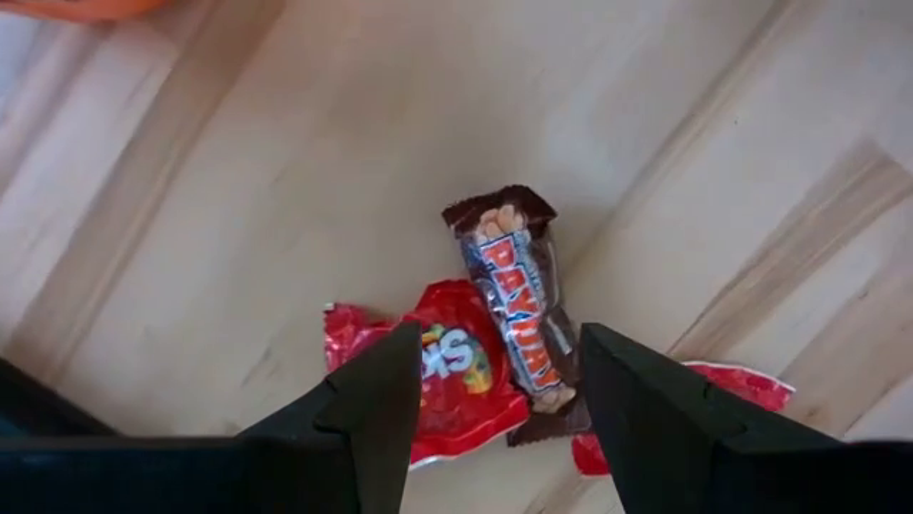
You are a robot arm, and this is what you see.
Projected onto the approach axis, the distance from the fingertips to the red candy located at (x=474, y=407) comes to 0.041 m.
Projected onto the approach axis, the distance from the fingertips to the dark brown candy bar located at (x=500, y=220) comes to 0.061 m.
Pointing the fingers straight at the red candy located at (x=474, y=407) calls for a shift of 0.005 m to the left and 0.050 m down.
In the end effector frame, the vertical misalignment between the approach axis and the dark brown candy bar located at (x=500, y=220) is 0.013 m up.
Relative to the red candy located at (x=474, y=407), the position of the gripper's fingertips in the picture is higher.
